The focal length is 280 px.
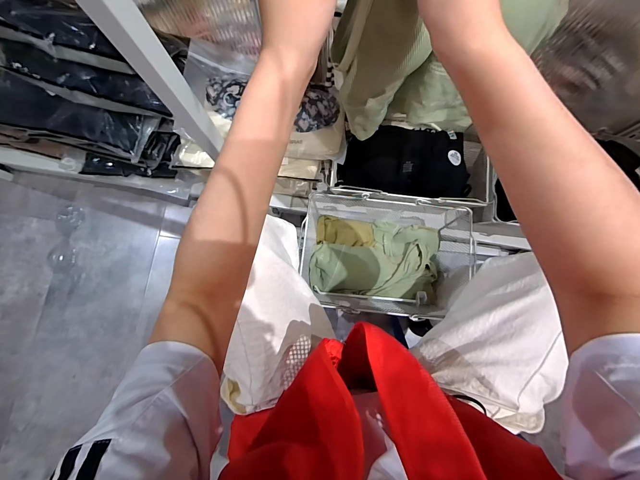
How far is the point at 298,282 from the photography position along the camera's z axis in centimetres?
44.0

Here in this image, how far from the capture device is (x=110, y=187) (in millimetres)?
853

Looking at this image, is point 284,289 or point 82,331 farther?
point 82,331

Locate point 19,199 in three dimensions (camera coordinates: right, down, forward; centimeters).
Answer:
(-85.6, -11.4, 80.3)

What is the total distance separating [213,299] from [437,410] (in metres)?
0.21

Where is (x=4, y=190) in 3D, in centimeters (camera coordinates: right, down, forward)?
(-90.1, -14.0, 80.2)

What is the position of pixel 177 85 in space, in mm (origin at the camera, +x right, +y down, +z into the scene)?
(-146, -159, 288)

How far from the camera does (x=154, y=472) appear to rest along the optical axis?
163 mm

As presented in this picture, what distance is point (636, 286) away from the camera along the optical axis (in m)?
0.19

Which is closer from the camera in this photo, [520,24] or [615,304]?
[615,304]

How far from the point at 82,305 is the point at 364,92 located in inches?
36.28

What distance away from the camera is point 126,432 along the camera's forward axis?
0.17 metres

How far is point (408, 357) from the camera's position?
10.95 inches

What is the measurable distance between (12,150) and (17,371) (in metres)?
0.58

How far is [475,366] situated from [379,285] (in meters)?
0.27

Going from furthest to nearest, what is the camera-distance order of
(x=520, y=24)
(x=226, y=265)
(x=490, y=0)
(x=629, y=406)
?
(x=520, y=24) > (x=226, y=265) > (x=490, y=0) > (x=629, y=406)

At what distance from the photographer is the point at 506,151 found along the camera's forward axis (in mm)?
216

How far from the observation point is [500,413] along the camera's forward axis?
387mm

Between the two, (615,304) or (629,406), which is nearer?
(629,406)

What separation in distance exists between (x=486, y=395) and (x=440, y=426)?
242mm

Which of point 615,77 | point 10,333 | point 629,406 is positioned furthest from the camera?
point 10,333

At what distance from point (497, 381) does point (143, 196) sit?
3.108ft

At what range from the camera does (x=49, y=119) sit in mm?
533
